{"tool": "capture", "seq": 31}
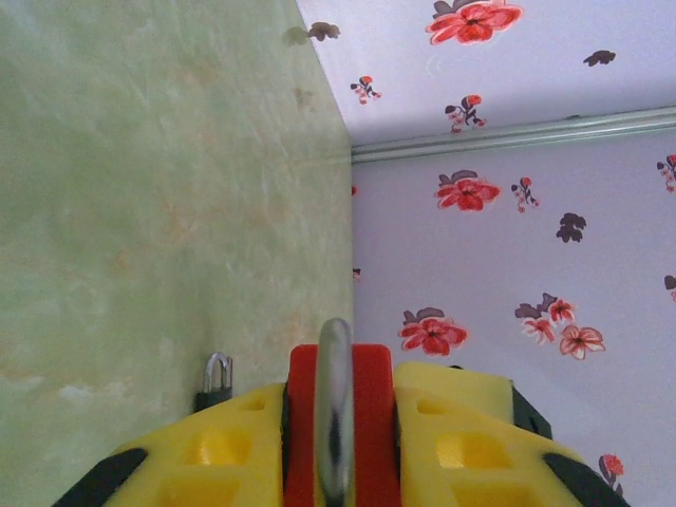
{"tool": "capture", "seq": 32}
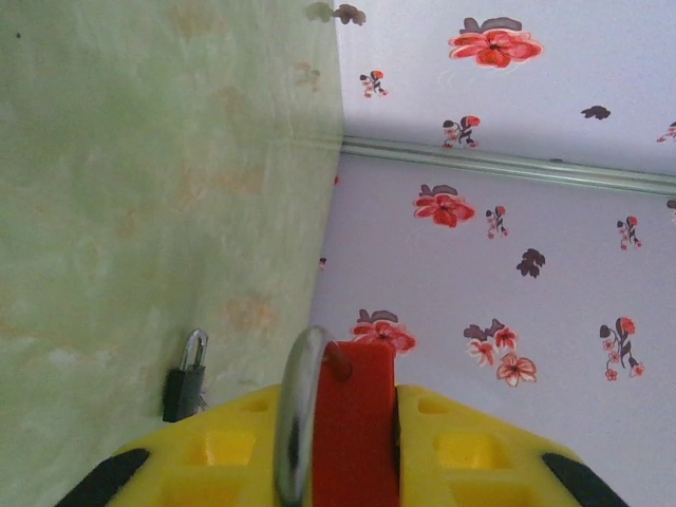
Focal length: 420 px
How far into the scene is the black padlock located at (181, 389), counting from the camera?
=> 0.229 m
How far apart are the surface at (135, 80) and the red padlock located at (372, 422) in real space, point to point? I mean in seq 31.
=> 0.213 m
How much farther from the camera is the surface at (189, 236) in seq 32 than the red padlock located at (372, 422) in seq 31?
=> 0.154 m
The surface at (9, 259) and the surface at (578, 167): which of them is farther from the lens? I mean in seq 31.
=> the surface at (578, 167)
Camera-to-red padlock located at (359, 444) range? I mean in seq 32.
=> 0.076 m
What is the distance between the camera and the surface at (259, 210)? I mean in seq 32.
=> 0.354 m
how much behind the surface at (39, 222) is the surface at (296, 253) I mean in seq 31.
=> 0.292 m
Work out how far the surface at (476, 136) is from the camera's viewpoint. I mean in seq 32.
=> 0.760 m
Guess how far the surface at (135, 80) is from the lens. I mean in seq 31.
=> 0.213 m
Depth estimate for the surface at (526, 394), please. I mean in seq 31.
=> 0.686 m
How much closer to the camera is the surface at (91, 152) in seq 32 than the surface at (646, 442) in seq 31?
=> 0.486 m
